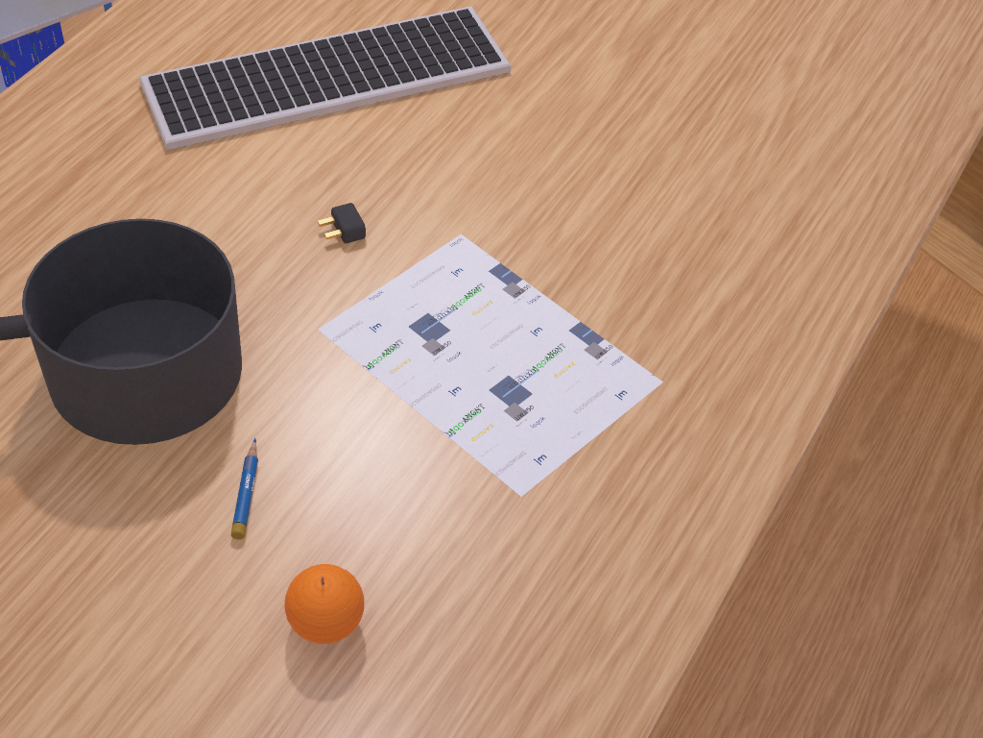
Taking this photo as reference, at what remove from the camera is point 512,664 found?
4.266 ft

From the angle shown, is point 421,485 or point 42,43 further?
point 42,43

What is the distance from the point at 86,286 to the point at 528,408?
1.536ft

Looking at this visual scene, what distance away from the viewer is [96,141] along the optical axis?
1729 mm

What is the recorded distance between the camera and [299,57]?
71.66 inches

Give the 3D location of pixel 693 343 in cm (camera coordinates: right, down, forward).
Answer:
(21.3, -2.7, 155.8)

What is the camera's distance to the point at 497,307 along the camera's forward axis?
1.58m

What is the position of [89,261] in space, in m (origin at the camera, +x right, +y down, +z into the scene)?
(-0.406, -0.108, 1.496)

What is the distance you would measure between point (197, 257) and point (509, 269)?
339 mm

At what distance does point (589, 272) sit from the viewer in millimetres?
1620

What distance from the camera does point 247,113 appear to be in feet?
5.73

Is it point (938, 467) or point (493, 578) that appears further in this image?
point (938, 467)

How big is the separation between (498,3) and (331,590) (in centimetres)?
95.6

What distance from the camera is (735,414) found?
1496mm

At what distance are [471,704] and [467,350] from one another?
40.7 centimetres

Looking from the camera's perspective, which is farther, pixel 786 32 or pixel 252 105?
pixel 786 32

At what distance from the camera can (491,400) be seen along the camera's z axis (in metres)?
1.50

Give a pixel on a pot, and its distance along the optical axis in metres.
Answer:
(133,321), 1.542 metres
